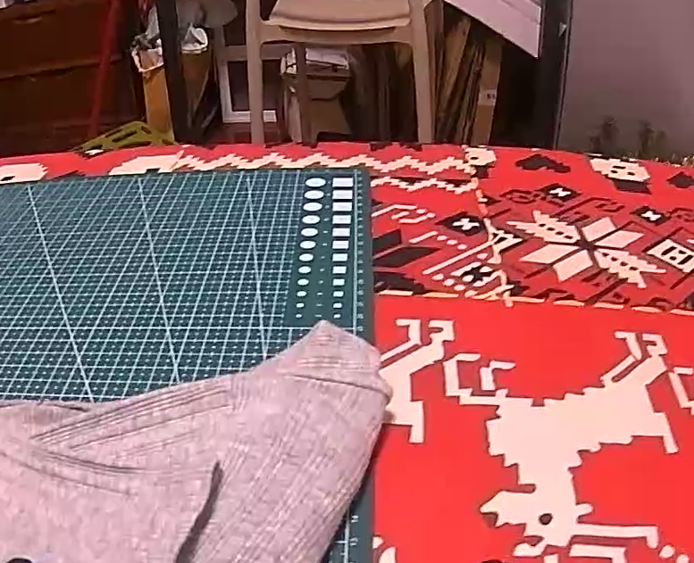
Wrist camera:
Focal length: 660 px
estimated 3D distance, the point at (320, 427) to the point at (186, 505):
5.8 cm
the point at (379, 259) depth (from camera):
37.3 cm
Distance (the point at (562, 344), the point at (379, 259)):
11.4 cm
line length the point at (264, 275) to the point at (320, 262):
3.2 cm
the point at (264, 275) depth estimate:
35.4 cm
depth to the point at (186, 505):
20.1 cm
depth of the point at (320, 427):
23.5 cm
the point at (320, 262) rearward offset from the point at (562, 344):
5.4 cm
